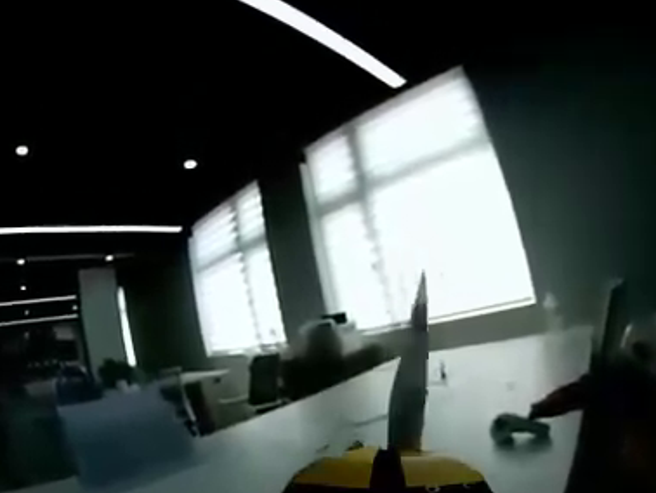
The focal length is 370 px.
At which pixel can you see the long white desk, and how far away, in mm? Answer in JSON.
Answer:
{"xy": [224, 467], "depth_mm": 830}

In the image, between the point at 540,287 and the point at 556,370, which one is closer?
the point at 556,370

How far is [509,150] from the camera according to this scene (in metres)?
2.141

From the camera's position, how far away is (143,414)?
1.738ft

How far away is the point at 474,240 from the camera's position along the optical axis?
92.37 inches

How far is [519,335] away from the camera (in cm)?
208.7

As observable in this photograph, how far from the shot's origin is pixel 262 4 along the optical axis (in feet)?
4.969

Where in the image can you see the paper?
(408,363)

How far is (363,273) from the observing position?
9.851 ft

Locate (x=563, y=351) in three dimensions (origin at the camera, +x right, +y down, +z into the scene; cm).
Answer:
(88.8, 39.0, 115.2)

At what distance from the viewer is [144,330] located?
6.019 m

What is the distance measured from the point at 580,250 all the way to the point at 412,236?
4.056 feet

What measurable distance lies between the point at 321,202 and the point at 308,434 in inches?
99.16

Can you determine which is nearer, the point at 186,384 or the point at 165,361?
the point at 186,384

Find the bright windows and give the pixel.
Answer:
(424, 207)

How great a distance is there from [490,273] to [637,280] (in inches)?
39.02

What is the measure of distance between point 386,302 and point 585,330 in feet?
5.456

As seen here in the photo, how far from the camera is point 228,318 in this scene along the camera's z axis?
4.418m

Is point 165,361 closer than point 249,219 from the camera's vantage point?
No

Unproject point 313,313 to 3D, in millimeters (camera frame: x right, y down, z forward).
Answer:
(-137, 598, 3291)
